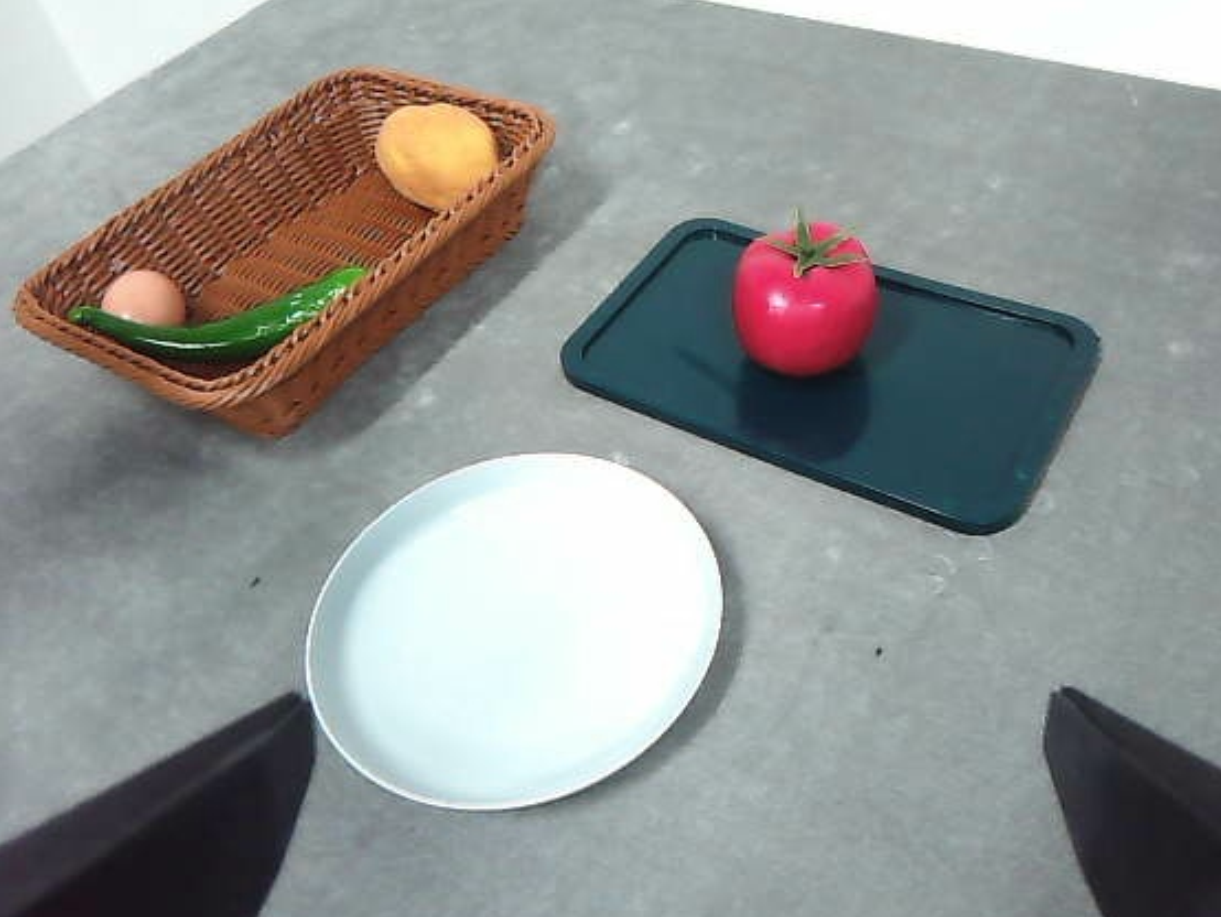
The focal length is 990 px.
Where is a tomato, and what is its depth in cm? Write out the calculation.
Pixel: (805, 283)
Endpoints: (783, 373), (826, 223)
Size in the image = √((826 - 783)² + (373 - 223)²) = 156 px
Real size ≈ 8.3 cm
Distance from the camera = focal length × real size / size in the image = 990 × 8.3 / 156 = 52.7 cm
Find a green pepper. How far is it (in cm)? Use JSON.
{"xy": [243, 338], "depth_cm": 55.3}
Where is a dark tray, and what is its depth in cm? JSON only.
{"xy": [942, 426], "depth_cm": 51.1}
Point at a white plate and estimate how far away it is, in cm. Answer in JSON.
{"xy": [516, 629], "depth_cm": 45.3}
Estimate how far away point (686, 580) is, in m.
0.457
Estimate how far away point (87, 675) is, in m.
0.461
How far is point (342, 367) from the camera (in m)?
0.560
